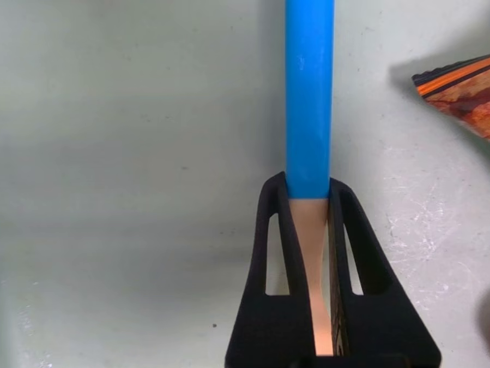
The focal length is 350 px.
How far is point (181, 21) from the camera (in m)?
0.117
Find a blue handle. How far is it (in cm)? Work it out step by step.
Location: (307, 168)
Edges: (286, 98), (330, 99)
Apparent size = √((330 − 286)² + (99 − 98)²) = 44 px
True size ≈ 1.6 cm
Distance from the camera = focal length × true size / apparent size = 350 × 1.6 / 44 = 12.7 cm
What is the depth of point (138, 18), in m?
0.116
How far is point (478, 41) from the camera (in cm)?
11.9
